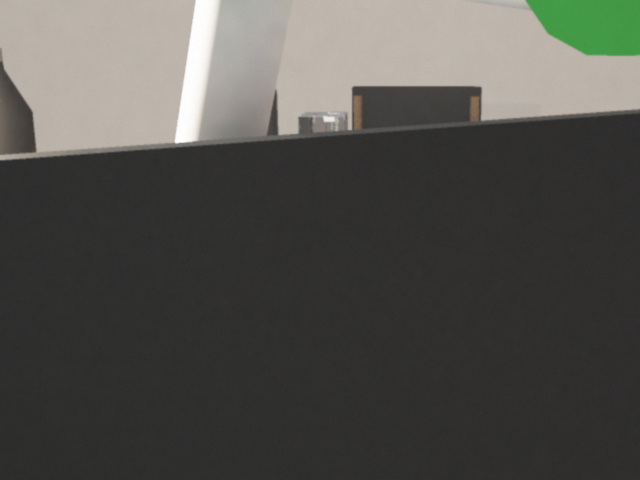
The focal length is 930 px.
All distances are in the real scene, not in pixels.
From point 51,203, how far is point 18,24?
4.578 meters

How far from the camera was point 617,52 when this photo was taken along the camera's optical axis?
35.8 cm

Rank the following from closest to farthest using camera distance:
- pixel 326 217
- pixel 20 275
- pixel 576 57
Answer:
pixel 20 275 < pixel 326 217 < pixel 576 57

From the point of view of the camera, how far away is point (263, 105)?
0.653 meters

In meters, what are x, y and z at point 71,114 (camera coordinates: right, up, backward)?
(-1.296, 0.654, -4.842)

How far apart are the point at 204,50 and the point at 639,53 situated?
0.346 meters

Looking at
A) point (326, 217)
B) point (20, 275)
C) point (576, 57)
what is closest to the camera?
point (20, 275)

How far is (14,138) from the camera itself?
1.113m

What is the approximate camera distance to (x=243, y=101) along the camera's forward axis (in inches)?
25.23

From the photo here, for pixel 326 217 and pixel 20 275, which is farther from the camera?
pixel 326 217

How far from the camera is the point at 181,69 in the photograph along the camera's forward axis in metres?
4.639

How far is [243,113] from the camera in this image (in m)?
0.645

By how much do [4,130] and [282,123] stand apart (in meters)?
3.516

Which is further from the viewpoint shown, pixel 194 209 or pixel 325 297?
pixel 325 297

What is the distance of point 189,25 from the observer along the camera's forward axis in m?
4.573

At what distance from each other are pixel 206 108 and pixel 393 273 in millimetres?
174

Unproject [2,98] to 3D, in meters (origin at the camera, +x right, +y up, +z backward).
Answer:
(-0.378, 0.169, -1.106)

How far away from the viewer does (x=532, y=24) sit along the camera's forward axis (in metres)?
4.195

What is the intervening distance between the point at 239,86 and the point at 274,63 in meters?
0.031

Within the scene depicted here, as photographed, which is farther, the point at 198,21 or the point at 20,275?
the point at 198,21

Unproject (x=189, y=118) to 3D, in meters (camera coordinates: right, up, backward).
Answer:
(-0.092, 0.085, -0.653)

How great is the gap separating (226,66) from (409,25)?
3830 millimetres

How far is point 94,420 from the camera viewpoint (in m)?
0.603
